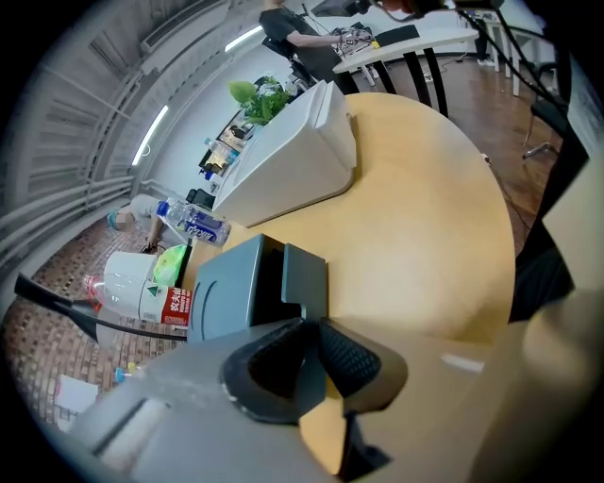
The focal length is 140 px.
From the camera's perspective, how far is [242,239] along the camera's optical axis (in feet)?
1.00

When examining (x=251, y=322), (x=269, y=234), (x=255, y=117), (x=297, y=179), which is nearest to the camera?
(x=251, y=322)

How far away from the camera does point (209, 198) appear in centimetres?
267.6

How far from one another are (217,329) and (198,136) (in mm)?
4191

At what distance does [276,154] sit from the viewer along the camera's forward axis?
0.12 metres

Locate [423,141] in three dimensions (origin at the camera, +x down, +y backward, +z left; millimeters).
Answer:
(-102, -101, -120)

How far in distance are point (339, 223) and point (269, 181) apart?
3.75 inches

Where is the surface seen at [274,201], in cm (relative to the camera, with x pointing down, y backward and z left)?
(-5.8, -19.4, 4.3)

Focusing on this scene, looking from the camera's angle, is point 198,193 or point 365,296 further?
point 198,193

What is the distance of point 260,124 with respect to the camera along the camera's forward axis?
31.4 cm

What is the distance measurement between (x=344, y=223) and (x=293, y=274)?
2.81 inches

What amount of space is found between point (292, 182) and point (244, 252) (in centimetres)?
9.5

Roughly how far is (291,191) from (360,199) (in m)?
0.08

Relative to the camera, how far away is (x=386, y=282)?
3.72 inches

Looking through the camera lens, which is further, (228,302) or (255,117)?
(255,117)

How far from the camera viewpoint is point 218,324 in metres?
0.11

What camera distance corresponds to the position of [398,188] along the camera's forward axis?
0.358 feet

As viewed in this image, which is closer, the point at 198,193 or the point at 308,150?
the point at 308,150

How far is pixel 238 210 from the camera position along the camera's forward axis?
0.23 m

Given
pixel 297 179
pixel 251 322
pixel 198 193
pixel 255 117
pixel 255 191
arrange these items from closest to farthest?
1. pixel 251 322
2. pixel 297 179
3. pixel 255 191
4. pixel 255 117
5. pixel 198 193

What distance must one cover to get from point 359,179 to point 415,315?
0.447 feet

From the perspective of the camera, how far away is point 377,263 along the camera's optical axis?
104 mm

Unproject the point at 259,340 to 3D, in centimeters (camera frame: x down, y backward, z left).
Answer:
(5.3, -6.7, 2.5)
